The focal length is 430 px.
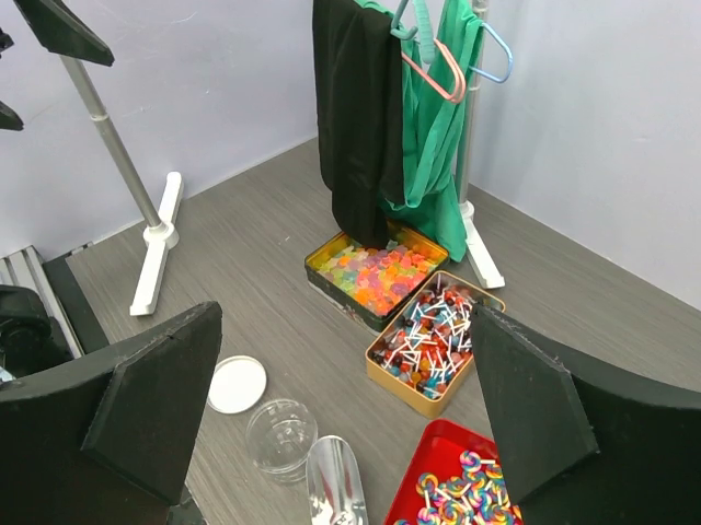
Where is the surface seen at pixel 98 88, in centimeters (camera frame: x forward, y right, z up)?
(73.4, -43.9, 30.1)

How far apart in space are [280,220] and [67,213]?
1.353 ft

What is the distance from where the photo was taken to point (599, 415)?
7.1 centimetres

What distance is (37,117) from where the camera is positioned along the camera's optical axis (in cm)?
70.1

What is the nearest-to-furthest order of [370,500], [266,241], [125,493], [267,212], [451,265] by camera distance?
[125,493] < [370,500] < [451,265] < [266,241] < [267,212]

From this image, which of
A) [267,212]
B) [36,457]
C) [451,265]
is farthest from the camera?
[267,212]

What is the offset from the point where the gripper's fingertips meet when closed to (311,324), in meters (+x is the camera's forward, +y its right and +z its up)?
(0.507, -0.059, -0.077)

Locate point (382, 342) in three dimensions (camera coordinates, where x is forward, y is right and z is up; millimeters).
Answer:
(589, 42, -111)

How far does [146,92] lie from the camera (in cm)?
78.6

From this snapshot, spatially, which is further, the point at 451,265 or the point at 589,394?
the point at 451,265

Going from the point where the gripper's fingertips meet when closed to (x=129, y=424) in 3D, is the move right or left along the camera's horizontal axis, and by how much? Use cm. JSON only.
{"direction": "left", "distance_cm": 4.4}

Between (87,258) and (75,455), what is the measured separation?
32.91 inches

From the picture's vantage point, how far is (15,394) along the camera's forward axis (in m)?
0.067

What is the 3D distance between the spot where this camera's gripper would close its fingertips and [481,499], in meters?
0.431

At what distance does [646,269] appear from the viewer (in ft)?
2.198

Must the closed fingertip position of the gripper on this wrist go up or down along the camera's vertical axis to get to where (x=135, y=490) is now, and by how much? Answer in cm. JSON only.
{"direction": "down", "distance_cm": 3.1}

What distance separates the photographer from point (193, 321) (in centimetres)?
12.3

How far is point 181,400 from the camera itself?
114mm

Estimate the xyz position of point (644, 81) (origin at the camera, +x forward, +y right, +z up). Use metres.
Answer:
(0.543, 0.374, 0.231)

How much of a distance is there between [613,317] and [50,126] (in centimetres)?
95.9

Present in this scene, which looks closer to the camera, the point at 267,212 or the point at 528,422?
the point at 528,422

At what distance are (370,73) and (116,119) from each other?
0.540 meters

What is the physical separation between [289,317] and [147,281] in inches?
9.87

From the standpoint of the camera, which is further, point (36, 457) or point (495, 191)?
point (495, 191)

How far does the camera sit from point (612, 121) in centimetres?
59.6

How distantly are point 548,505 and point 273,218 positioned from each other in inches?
30.59

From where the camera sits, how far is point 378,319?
0.607 m
